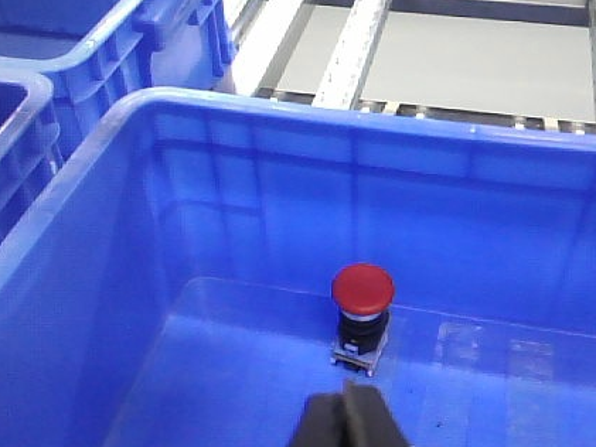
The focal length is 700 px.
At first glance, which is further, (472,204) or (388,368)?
(388,368)

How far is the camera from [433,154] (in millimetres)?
407

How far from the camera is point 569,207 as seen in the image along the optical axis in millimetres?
407

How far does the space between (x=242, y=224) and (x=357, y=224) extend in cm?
8.3

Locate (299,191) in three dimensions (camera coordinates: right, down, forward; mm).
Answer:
(1, -21, 453)

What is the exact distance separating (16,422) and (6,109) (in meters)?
0.218

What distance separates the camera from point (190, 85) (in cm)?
67.3

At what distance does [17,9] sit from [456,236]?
2.001ft

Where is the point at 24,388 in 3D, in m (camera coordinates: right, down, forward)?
(-0.134, 0.081, 0.348)

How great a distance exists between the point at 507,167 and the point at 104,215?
0.233 m

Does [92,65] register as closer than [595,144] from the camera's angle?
No

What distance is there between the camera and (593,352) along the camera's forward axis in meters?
0.467

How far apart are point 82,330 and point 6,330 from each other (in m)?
0.070

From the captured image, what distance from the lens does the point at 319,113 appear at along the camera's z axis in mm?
416

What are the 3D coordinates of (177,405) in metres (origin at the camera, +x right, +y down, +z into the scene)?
(-0.079, 0.120, 0.458)

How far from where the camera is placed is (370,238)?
0.465 metres

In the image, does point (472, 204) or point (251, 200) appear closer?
point (472, 204)

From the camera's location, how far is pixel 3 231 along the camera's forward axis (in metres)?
0.404

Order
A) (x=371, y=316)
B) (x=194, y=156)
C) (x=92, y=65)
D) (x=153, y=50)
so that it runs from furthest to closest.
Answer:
1. (x=153, y=50)
2. (x=92, y=65)
3. (x=194, y=156)
4. (x=371, y=316)

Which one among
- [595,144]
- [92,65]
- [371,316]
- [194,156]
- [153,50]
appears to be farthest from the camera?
[153,50]

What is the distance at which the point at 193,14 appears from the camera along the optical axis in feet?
2.162

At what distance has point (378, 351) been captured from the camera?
0.463 meters

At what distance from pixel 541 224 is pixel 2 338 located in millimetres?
304
